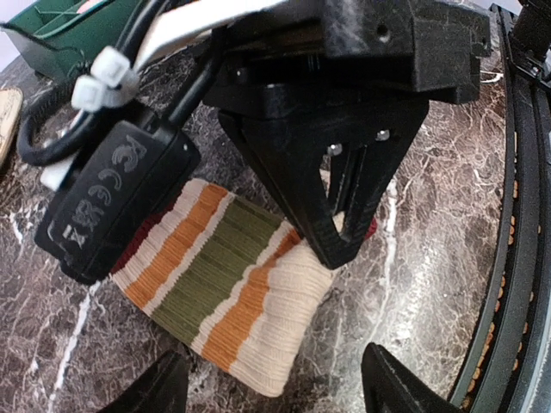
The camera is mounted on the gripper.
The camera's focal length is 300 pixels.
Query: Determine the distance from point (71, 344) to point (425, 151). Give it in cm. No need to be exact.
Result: approx. 27 cm
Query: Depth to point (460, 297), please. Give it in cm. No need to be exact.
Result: approx. 14 cm
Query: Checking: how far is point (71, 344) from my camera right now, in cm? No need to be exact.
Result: approx. 14 cm
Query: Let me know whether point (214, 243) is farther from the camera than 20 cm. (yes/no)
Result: no
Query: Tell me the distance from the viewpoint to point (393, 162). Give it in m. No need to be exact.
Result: approx. 0.10 m
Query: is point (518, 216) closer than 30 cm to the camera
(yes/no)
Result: yes
